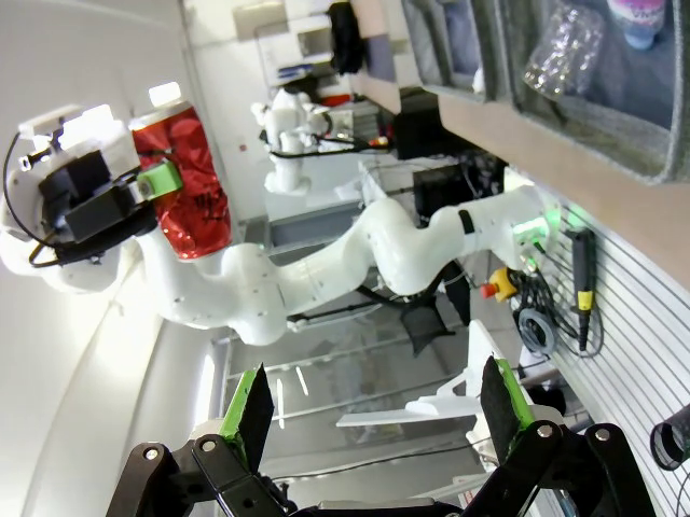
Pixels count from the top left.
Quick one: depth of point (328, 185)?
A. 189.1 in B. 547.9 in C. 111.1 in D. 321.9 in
C
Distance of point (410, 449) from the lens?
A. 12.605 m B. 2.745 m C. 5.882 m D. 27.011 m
B
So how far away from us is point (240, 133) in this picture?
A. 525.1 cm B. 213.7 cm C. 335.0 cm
A
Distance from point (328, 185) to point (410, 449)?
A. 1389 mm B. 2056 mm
B
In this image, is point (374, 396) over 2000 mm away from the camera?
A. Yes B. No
A
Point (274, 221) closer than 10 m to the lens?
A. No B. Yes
B
